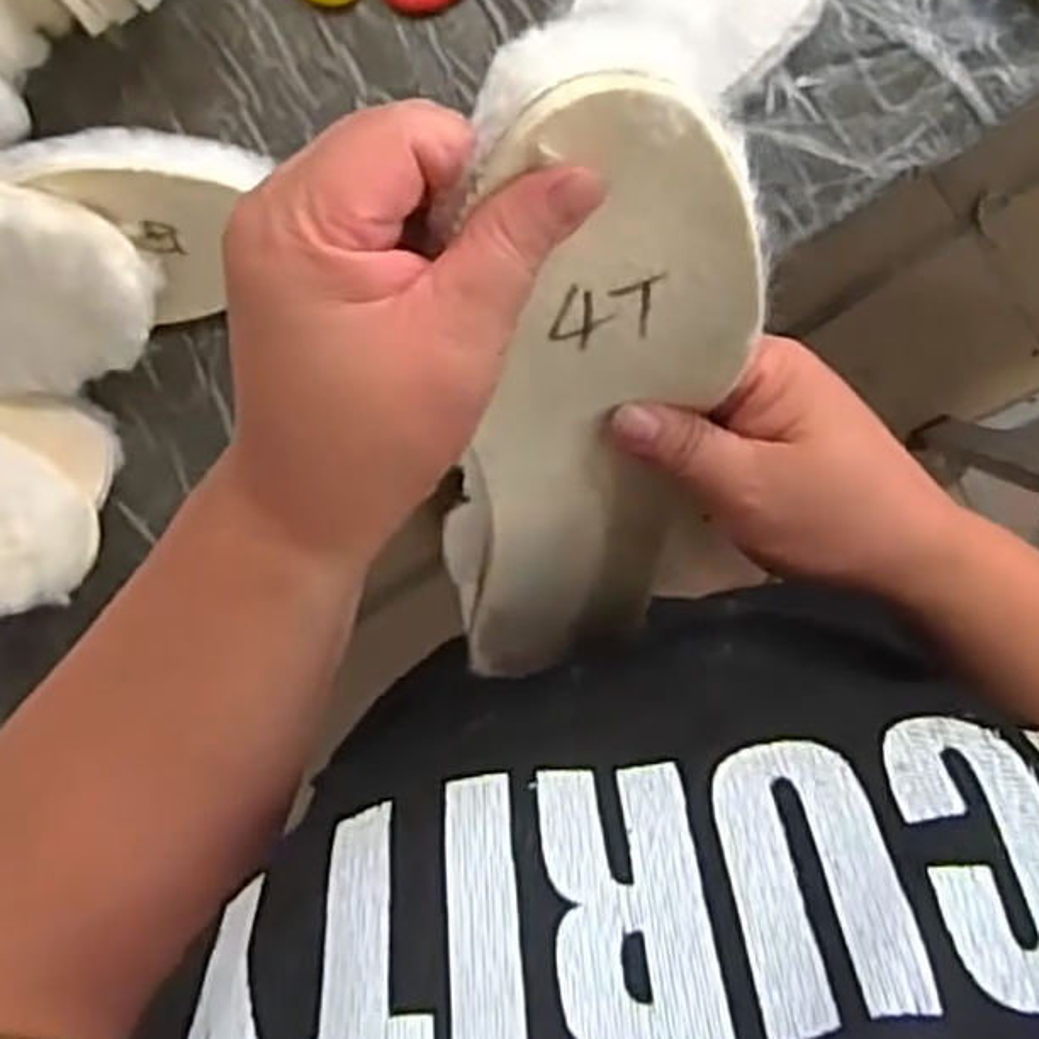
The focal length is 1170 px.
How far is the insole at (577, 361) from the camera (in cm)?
35.6
